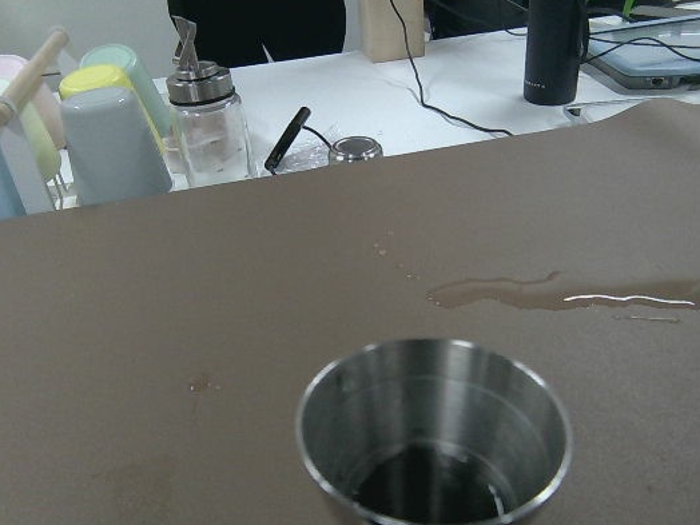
Which one is deeper in the image, point 31,382 or point 279,84? point 279,84
Which is closer to the camera if you compare point 315,201 and point 520,424? point 520,424
Which is the more distant of point 400,4 and point 683,410? point 400,4
Checking: how far is point 321,265 from my camera right now? Use cm. 37 cm
In three-dimensional space, how far apart are point 315,201 and point 683,410? Use cm. 26 cm
